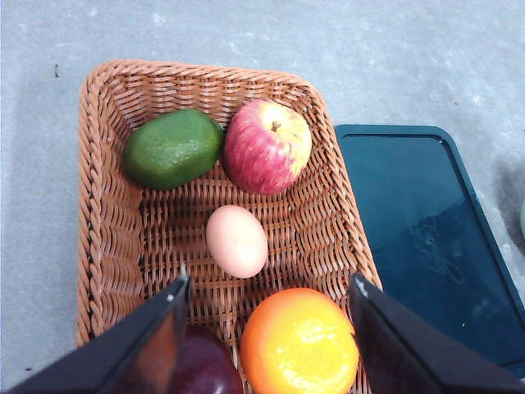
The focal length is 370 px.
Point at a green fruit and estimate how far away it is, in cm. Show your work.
Position in the image: (172, 149)
Edge pixels: (126, 172), (220, 125)
Size in pixels = √((220 - 126)² + (172 - 125)²) = 105 px
True size ≈ 8.1 cm
Depth = focal length · true size / size in pixels = 370 · 8.1 / 105 = 28.5 cm
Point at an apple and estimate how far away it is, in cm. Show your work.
Position in the image: (268, 137)
Edge pixels: (249, 191), (283, 106)
Size in pixels = √((283 - 249)² + (191 - 106)²) = 92 px
True size ≈ 7.5 cm
Depth = focal length · true size / size in pixels = 370 · 7.5 / 92 = 30.2 cm
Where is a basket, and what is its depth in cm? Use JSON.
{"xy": [139, 233], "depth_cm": 29.0}
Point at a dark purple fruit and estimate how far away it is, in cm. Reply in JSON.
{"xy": [205, 369], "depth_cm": 21.0}
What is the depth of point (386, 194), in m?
0.390
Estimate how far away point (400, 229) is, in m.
0.376
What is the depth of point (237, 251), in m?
0.265
